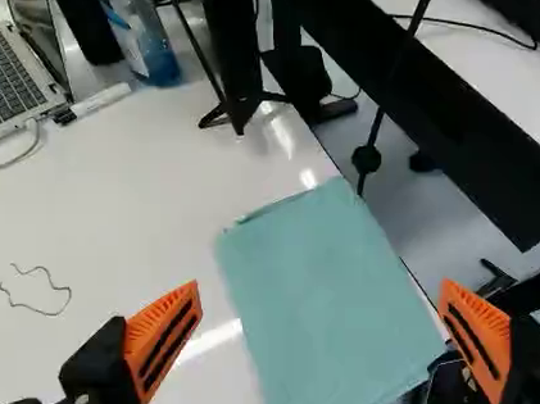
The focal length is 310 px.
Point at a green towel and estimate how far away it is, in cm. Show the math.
Pixel: (343, 334)
Edges: (250, 348), (402, 265)
Size in the image = √((402 − 250)² + (348 − 265)²) = 173 px
Actual size ≈ 19.1 cm
Distance = focal length × actual size ÷ size in the image = 310 × 19.1 ÷ 173 = 34.2 cm
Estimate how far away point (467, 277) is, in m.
1.199
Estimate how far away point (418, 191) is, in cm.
138.5
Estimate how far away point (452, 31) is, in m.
0.345
